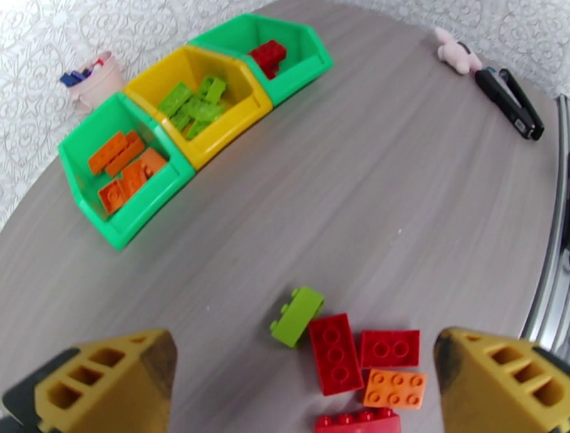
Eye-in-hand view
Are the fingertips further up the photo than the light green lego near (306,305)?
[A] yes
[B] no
[B]
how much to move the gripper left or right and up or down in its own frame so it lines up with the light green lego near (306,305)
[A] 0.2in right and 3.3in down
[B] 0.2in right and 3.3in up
[A]
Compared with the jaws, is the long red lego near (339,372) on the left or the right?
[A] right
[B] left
[A]
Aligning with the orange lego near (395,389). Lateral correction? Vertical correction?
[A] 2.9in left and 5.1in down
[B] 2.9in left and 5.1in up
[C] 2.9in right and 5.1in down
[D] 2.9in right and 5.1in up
[C]
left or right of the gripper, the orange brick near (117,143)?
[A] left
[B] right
[A]
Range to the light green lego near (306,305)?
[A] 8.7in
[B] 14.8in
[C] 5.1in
[A]
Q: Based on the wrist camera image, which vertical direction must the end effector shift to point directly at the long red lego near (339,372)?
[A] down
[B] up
[A]
